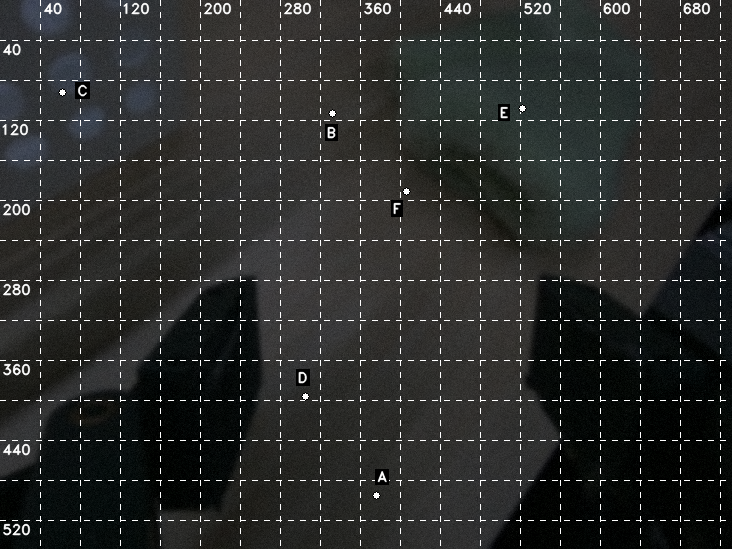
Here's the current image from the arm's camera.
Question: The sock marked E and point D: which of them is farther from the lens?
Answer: The sock marked E.

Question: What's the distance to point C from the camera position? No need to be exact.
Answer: Approx. 11 cm.

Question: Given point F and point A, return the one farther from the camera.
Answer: Point F.

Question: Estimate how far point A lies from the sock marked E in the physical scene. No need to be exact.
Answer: Approx. 11 cm.

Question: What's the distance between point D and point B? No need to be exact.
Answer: Approx. 10 cm.

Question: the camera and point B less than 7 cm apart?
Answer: No.

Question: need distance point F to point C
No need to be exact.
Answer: Approx. 10 cm.

